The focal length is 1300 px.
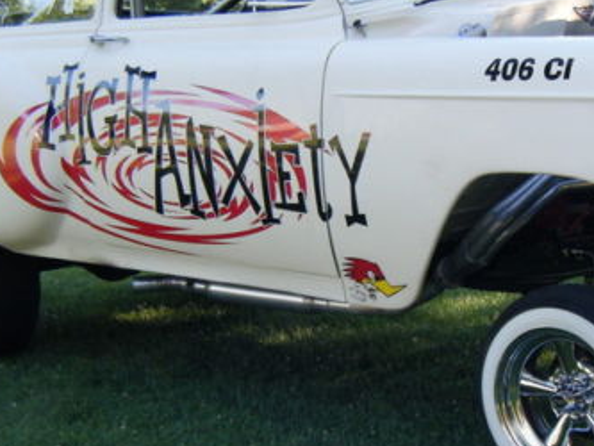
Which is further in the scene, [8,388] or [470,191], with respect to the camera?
[8,388]

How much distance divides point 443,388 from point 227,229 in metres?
1.17

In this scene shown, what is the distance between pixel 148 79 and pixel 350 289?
126 centimetres

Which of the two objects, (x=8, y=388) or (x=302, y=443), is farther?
(x=8, y=388)

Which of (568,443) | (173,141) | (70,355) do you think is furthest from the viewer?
(70,355)

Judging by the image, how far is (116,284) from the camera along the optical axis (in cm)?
831

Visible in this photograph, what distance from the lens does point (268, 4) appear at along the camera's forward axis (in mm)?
5103

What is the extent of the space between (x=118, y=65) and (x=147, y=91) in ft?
0.85

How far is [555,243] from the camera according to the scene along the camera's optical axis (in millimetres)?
4776

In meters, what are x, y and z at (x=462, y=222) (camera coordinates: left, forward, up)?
(-0.58, 4.53, 0.00)

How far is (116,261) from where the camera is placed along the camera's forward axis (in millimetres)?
5717

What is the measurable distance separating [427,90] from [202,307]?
3.35m

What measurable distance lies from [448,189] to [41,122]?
219cm

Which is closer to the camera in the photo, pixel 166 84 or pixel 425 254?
pixel 425 254

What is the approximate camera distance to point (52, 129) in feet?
18.6

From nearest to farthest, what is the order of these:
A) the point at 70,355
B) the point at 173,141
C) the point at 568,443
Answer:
the point at 568,443 → the point at 173,141 → the point at 70,355

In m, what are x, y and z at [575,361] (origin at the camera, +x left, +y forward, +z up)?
(-0.91, 4.20, -0.45)

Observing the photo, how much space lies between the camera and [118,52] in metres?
5.52

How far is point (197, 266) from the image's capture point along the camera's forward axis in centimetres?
537

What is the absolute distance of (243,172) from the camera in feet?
16.1

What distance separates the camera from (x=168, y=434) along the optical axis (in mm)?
5116

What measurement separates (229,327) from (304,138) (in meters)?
2.34

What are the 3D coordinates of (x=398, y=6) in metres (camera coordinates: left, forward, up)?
(-0.37, 4.77, 0.79)
